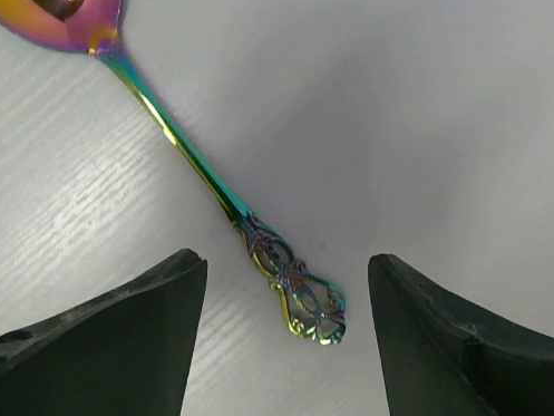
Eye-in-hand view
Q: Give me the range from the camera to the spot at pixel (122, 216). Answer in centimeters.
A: 17
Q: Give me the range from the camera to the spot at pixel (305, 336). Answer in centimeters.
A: 18
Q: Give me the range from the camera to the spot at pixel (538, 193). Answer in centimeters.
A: 19
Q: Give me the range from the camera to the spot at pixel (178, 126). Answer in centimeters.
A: 16
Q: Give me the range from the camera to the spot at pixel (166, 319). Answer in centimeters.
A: 11
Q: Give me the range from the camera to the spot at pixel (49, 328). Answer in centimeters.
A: 8
